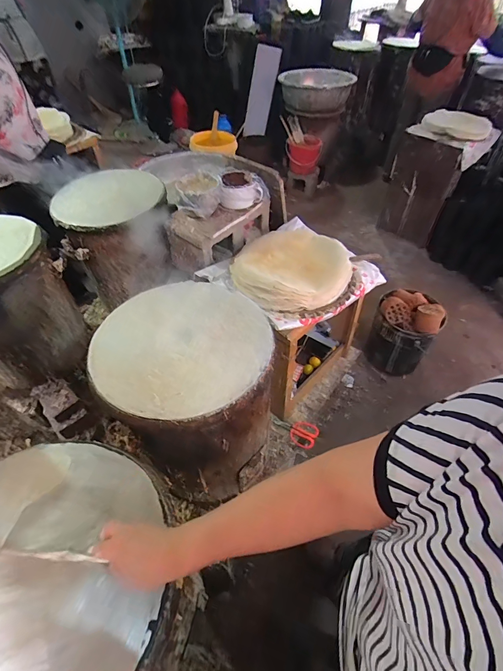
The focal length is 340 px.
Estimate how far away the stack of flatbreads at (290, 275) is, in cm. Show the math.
Endpoints: (229, 270), (352, 270)
Real span ≈ 41.4 cm
Span in the image = 352 - 229 = 123 px
Distance from the camera = focal length × real span / span in the image = 340 × 41.4 / 123 = 114.4 cm
